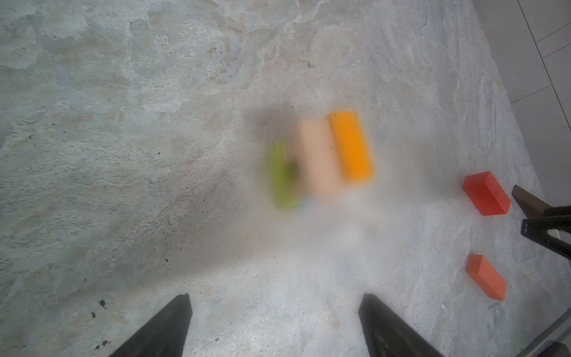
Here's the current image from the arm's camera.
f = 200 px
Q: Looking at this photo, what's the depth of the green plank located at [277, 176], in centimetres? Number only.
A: 20.6
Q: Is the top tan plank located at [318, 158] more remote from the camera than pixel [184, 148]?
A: No.
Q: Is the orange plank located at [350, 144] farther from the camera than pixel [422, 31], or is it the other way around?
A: pixel [422, 31]
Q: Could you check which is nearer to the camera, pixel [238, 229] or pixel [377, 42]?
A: pixel [238, 229]
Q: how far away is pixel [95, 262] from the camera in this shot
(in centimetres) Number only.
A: 15.7
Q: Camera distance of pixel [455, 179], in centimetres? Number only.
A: 33.1
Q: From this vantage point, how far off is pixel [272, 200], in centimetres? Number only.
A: 21.6
